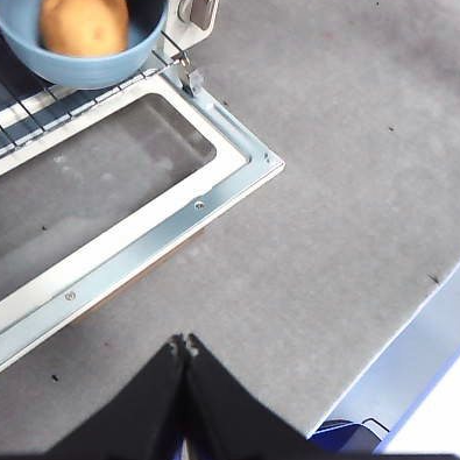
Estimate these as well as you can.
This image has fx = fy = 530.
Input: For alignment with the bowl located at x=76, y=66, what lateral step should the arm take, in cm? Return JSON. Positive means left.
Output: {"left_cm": 7.0}
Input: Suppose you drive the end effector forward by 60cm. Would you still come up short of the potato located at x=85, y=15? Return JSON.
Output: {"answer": false}
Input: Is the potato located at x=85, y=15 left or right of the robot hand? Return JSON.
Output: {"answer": "left"}
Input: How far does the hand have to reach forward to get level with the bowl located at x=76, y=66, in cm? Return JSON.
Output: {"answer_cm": 25.6}
